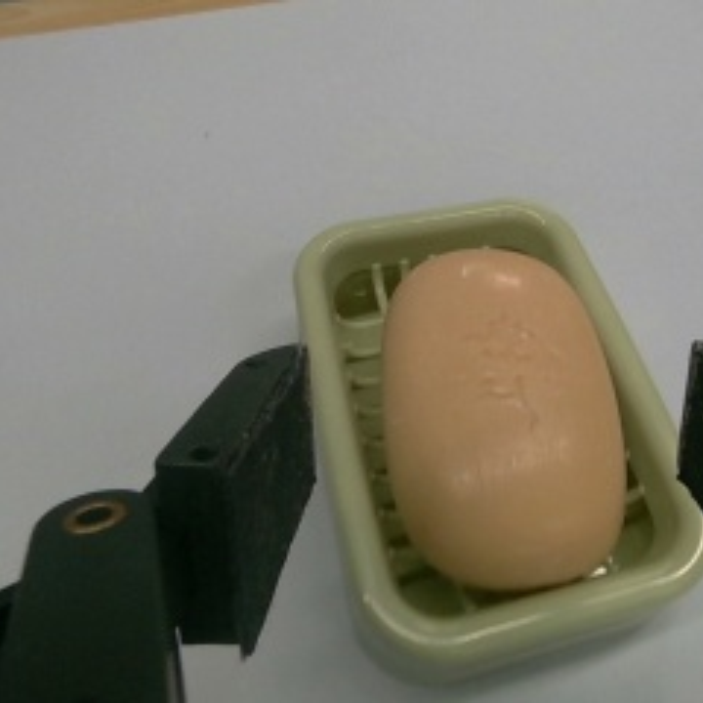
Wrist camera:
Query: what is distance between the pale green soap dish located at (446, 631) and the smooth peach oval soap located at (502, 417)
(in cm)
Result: 4.5 centimetres.
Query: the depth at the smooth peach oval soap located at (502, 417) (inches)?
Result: 5.5 inches.
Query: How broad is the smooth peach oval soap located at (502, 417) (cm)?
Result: 5.5 centimetres.
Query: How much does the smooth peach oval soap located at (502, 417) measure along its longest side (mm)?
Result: 82 millimetres.
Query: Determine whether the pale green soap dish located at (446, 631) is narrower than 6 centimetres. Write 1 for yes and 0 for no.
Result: 0
